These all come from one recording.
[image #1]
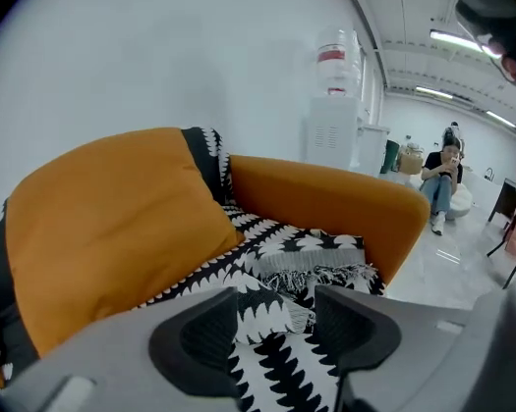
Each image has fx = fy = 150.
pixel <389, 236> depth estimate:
201 millimeters
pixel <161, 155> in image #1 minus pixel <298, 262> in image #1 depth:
92 millimeters
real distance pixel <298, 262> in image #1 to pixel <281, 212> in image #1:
189 millimeters
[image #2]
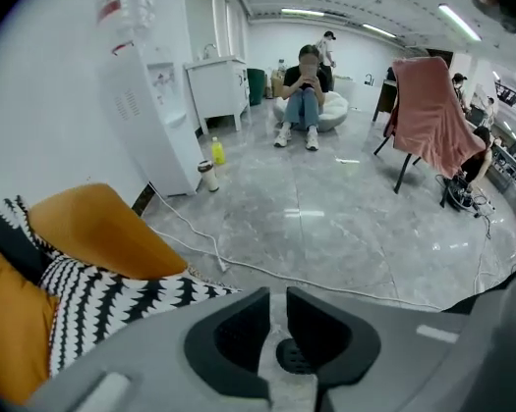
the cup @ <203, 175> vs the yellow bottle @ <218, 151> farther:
The yellow bottle
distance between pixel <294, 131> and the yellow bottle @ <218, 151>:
1001 millimeters
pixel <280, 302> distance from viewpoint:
489 millimeters
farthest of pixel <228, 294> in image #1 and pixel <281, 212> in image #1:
Pixel <281, 212> in image #1
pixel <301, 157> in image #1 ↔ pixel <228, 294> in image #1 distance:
1024 millimeters
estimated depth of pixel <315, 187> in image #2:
917 millimeters
